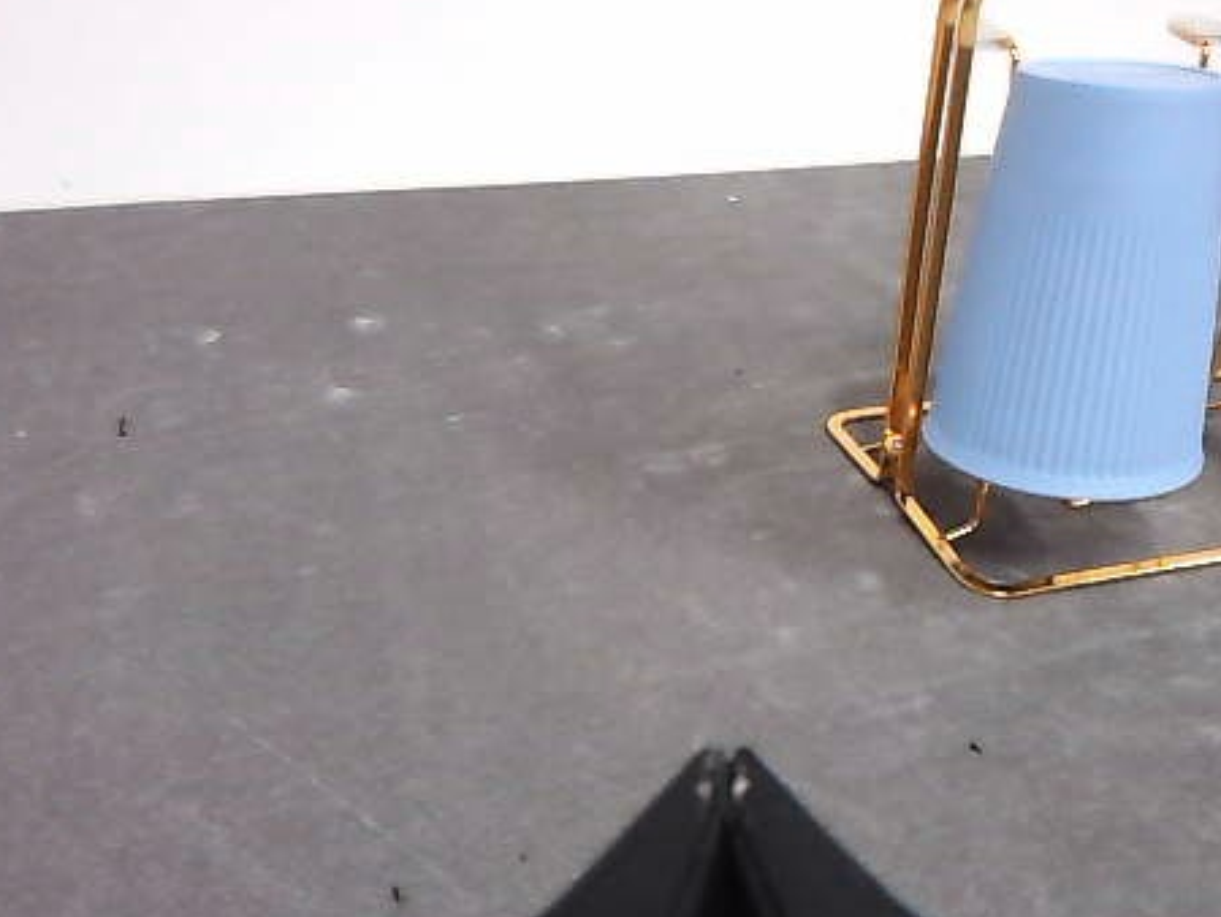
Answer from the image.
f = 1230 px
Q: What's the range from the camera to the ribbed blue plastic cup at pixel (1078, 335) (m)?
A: It's about 0.325 meters away.
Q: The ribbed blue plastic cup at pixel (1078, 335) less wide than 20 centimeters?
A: Yes
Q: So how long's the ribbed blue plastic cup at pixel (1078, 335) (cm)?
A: I'd put the ribbed blue plastic cup at pixel (1078, 335) at 11.2 centimeters.
